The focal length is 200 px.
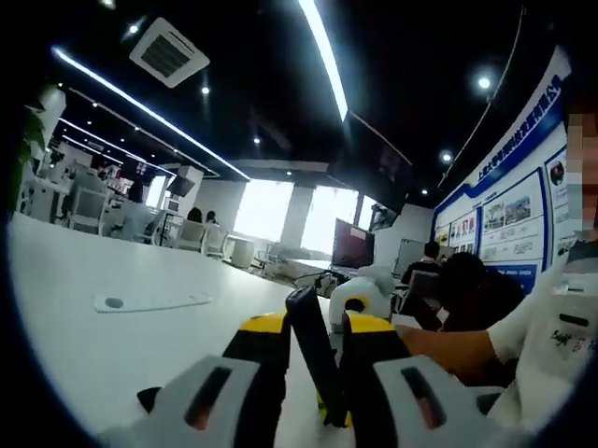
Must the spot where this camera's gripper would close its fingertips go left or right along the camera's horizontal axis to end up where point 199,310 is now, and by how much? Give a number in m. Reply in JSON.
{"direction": "left", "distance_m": 0.239}

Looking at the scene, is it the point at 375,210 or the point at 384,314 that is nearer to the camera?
the point at 384,314

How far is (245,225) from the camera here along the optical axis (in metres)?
5.339

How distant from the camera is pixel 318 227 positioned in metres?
4.926

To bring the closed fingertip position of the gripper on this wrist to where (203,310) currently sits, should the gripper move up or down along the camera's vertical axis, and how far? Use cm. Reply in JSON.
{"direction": "down", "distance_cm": 13.0}

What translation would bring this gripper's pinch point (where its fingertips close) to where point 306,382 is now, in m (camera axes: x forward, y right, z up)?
(0.090, -0.005, -0.170)

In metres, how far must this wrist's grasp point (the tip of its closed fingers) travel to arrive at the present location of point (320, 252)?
4.621

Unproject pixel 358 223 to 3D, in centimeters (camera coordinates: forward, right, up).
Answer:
(108.1, 25.8, 1.9)

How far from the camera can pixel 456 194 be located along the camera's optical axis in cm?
297.2

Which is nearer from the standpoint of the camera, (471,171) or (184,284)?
(184,284)

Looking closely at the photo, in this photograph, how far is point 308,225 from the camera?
16.408 feet

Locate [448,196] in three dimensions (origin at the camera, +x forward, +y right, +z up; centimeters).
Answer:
(337.3, 287.2, 64.2)

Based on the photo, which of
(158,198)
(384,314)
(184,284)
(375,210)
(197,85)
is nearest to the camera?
(384,314)

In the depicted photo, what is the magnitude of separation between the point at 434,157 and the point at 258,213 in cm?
455.3

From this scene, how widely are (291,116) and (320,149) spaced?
1.043m

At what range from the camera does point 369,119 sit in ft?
8.047

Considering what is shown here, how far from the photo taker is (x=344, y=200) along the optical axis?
497.1 cm

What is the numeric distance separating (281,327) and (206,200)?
21.628 ft

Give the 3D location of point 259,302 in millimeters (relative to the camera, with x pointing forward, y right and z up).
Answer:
(524, -153, -219)

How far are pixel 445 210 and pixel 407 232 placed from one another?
3.673 ft

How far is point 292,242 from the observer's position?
498.6 centimetres

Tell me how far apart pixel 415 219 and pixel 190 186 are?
4949 millimetres

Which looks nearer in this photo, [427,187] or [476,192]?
[476,192]

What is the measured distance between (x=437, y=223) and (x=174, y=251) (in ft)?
15.308

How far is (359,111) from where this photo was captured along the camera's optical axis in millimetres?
2347

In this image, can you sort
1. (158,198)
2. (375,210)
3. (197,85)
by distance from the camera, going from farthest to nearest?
(158,198)
(197,85)
(375,210)

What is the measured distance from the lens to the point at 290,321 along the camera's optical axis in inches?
4.06
